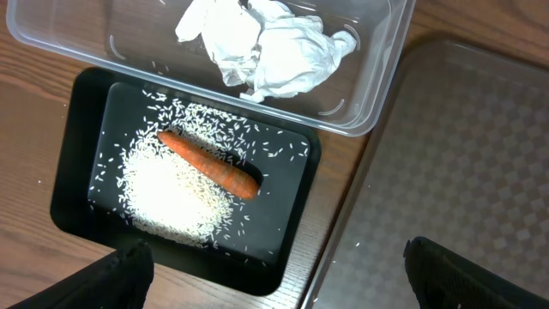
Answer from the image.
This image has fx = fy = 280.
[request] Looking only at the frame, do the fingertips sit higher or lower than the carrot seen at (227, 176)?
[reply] lower
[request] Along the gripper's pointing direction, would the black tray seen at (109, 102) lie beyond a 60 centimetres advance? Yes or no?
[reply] no
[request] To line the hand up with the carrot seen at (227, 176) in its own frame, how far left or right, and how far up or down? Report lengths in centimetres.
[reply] left 5 centimetres / down 8 centimetres
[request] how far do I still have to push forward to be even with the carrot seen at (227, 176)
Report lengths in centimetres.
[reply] about 19 centimetres
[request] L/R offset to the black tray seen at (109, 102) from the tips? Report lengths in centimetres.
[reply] left 20 centimetres
